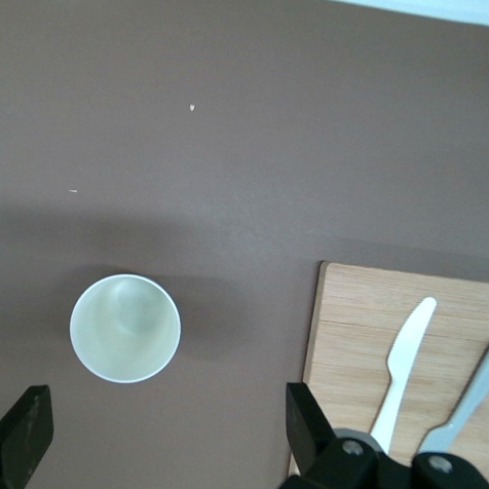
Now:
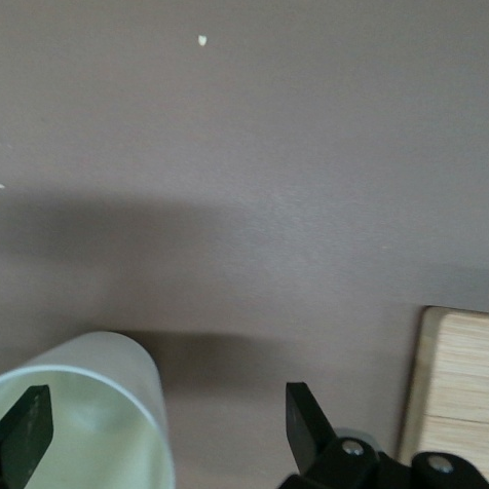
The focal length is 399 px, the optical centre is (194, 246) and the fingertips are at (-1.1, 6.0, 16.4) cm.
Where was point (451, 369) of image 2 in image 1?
[332, 294]
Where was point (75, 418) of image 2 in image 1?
[118, 325]
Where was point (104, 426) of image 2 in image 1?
[135, 330]
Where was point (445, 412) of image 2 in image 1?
[329, 318]
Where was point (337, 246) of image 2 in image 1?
[270, 225]
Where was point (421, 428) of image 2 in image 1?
[317, 328]
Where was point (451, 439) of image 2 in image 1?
[332, 333]
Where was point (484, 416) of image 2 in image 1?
[350, 320]
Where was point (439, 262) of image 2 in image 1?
[328, 235]
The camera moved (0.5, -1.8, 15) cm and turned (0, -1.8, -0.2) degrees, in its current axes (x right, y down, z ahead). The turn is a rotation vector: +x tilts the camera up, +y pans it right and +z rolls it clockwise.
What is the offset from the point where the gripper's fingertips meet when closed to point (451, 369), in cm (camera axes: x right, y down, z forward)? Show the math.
In image 1: (332, 294)
Lens distortion: small
Corrected for the turn = (332, 294) rotated by (0, 1.8, 0.2) degrees = (346, 295)
Parallax in x = 346 − 451 = -105 px
Pixels from centre = 346 − 194 = 152 px
Depth = (focal length × move right − pixels from centre × move ahead) ÷ parallax = (399 × 0.5 − 152 × 15) ÷ (-105) = (199.5 − 2280) ÷ (-105) = -2080.5 ÷ (-105) = 19.8 cm
Right of the camera ≈ 12.9 cm
Down from the camera ≈ 6.2 cm
Offset = (right, down, depth) − fingertips = (12.9, 6.2, 19.8) − (-1.1, 6.0, 16.4) = (14.0, 0.2, 3.4) cm
Between the fingers? no
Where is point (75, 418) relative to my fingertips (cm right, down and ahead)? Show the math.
In image 1: (118, 325)
Lens distortion: small
Corrected for the turn = (118, 325) rotated by (0, 1.8, 0.2) degrees = (131, 324)
Parallax in y = 324 − 418 = -94 px
Pixels from centre = 324 − 246 = 78 px
Depth = (focal length × move down − pixels from centre × move ahead) ÷ parallax = (399 × (-1.8) − 78 × 15) ÷ (-94) = (-718.2 − 1170) ÷ (-94) = -1888.2 ÷ (-94) = 20.1 cm
Right of the camera = (x − centre x) × depth ÷ focal length = (75 − 194) × 20.1 ÷ 399 = -6.0 cm
Down from the camera = (y − centre y) × depth ÷ focal length = (418 − 246) × 20.1 ÷ 399 = 8.7 cm
Offset = (right, down, depth) − fingertips = (-6.0, 8.7, 20.1) − (-1.1, 6.0, 16.4) = (-4.9, 2.7, 3.7) cm
Between the fingers? no
